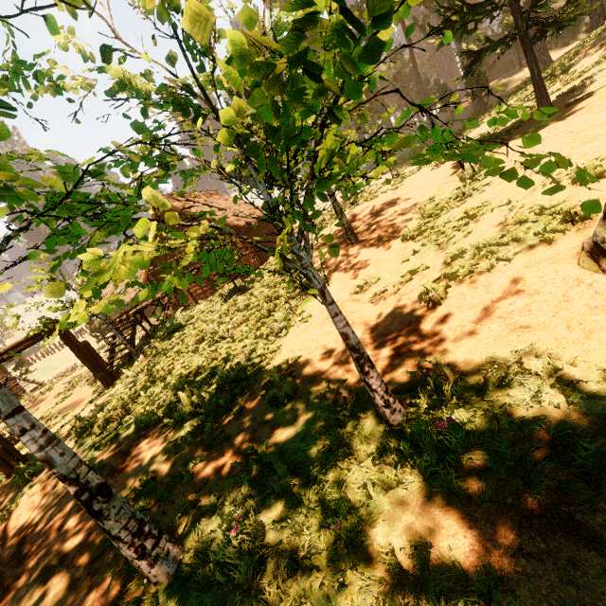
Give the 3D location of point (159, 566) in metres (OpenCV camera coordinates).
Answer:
(-1.65, 3.03, 3.48)

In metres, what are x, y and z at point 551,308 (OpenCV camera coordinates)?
(3.23, 0.07, 3.93)

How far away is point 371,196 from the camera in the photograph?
15.9 m

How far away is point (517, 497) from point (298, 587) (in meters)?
2.01

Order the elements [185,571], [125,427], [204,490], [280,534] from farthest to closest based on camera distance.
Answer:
[125,427]
[204,490]
[185,571]
[280,534]

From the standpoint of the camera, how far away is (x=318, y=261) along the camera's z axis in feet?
39.4

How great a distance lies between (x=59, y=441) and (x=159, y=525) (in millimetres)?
2155

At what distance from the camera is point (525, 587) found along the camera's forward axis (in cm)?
203

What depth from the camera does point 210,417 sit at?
628cm

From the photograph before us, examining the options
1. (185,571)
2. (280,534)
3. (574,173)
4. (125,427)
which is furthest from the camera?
(125,427)

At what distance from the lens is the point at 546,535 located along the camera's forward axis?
2.20 metres

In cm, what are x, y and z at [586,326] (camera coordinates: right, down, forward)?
(324, 27, 346)

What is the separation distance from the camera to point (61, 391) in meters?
18.3

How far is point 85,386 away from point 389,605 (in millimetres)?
18787

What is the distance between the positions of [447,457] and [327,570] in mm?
1471

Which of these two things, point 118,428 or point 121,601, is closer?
point 121,601

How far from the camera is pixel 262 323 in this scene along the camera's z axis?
10258 mm

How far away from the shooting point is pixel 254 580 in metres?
2.88

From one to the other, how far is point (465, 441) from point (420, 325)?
278 cm

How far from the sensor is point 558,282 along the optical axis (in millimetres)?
4164

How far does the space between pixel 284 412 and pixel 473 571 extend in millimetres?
3539

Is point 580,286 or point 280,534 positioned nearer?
point 280,534

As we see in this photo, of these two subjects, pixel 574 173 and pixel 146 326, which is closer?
pixel 574 173
